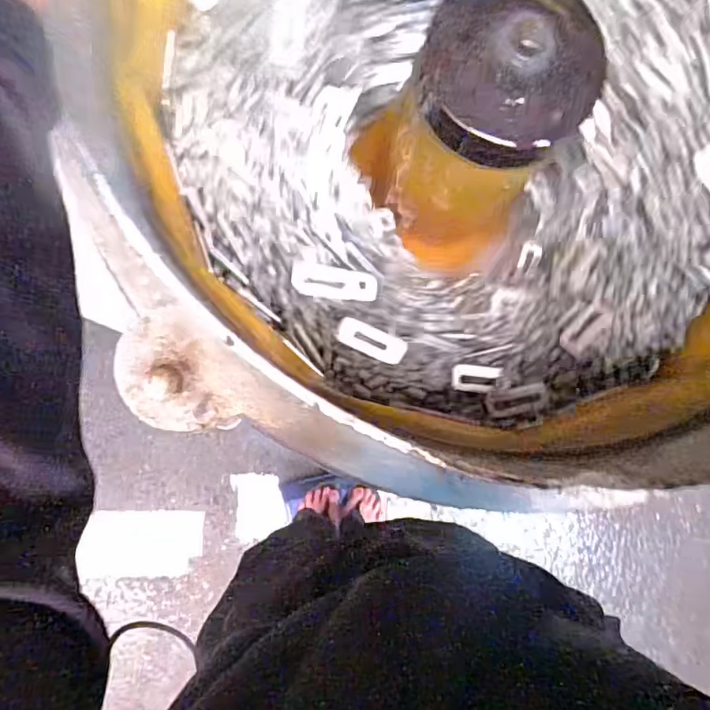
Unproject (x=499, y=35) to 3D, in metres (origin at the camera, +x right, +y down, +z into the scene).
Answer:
(0.118, -0.260, 0.450)

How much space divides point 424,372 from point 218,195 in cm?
26.7

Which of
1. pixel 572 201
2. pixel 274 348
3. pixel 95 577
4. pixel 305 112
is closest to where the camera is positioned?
pixel 274 348

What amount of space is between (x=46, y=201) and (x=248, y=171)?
1.023ft

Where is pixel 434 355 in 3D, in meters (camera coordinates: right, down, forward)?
(0.082, 0.001, 0.564)

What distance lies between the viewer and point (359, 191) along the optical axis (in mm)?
672

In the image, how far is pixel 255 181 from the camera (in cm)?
54.0

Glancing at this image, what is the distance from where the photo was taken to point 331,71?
1.975ft

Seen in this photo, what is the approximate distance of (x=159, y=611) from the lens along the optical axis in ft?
4.751

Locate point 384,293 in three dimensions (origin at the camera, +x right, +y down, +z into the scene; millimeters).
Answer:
(32, -67, 597)

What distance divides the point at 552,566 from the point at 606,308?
1.215m

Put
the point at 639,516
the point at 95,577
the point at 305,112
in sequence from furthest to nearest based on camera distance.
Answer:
1. the point at 639,516
2. the point at 95,577
3. the point at 305,112

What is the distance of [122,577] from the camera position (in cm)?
145.7

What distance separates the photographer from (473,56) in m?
0.465

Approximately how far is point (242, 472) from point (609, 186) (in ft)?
3.886

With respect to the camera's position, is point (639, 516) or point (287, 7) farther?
point (639, 516)

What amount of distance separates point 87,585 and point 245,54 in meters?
1.440

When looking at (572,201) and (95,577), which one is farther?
(95,577)

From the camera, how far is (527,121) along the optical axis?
47.7cm

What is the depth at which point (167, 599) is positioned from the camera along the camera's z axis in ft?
4.782

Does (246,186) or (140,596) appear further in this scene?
(140,596)

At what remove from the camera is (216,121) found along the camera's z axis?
1.741 feet

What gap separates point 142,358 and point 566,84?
1.346 ft
